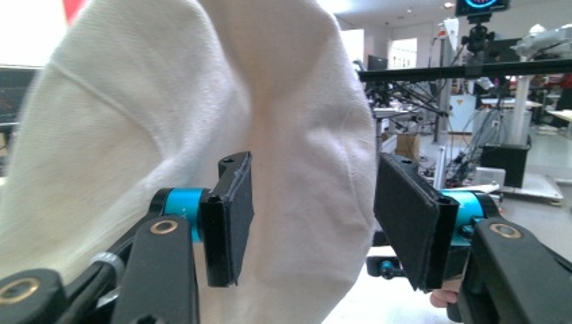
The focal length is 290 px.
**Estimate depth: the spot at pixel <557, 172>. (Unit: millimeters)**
It's roughly 2951 millimeters from the lens.

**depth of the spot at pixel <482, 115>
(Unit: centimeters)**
Depth: 318.1 centimeters.

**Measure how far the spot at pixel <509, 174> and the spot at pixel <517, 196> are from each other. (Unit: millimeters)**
Around 203 millimeters.

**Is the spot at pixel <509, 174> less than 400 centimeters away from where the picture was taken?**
Yes

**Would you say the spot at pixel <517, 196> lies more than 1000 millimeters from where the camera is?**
Yes

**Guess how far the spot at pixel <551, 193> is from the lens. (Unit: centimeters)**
Approximately 247.0 centimeters.

